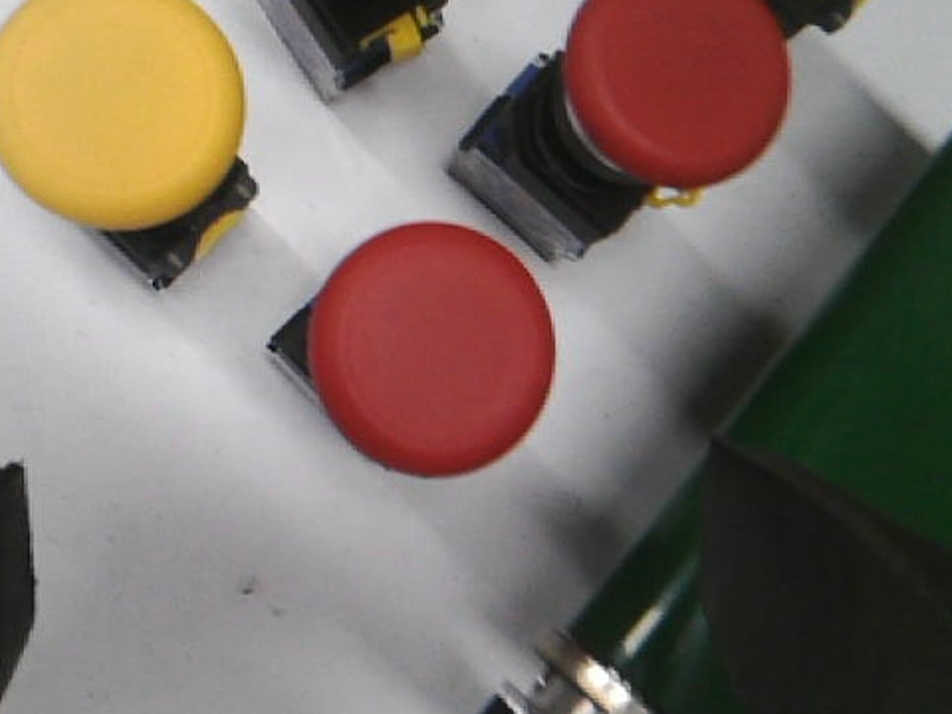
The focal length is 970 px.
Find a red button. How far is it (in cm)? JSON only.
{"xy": [431, 326], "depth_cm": 14.6}
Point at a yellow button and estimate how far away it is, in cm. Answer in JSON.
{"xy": [114, 84], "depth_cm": 14.3}
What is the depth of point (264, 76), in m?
0.224
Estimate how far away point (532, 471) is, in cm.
22.1
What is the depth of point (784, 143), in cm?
23.9
